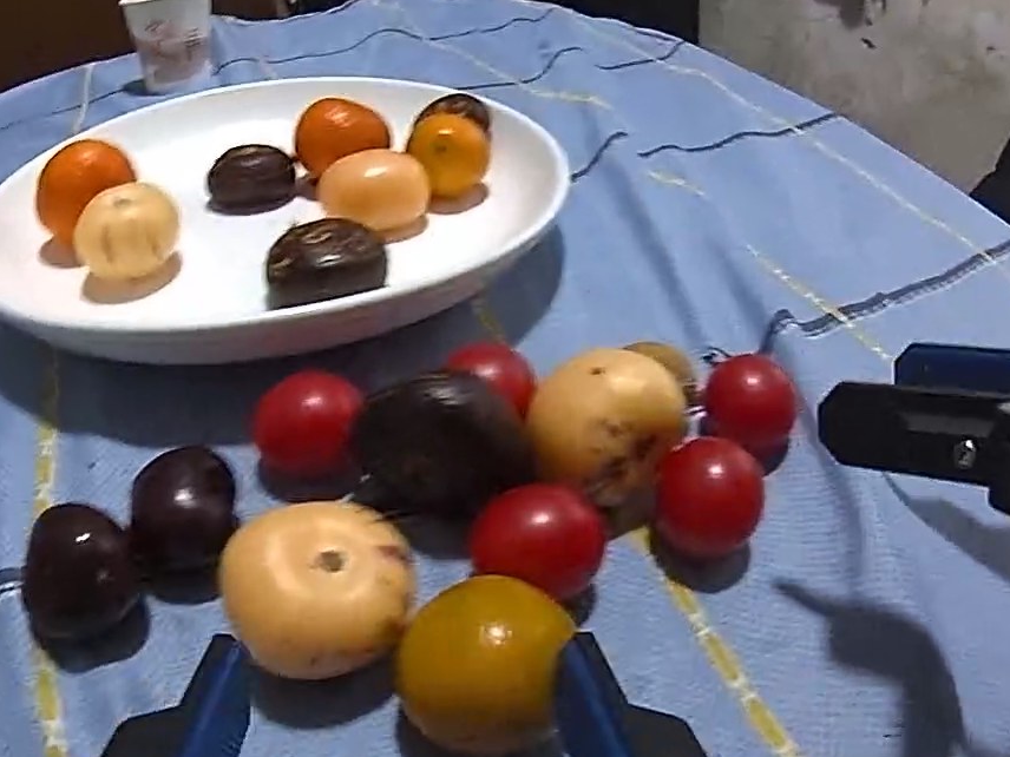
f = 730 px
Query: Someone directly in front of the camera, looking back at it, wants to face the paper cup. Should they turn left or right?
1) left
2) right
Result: 2) right
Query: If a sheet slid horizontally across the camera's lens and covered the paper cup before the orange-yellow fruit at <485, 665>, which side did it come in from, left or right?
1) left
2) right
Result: 1) left
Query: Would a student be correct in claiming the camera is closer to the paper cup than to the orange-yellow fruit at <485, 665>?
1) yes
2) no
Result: 2) no
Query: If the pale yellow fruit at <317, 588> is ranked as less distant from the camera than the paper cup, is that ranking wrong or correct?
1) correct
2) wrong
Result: 1) correct
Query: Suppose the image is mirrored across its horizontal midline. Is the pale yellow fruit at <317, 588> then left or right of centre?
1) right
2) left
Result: 2) left
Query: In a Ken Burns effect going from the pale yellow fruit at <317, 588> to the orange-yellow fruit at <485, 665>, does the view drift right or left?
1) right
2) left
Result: 1) right
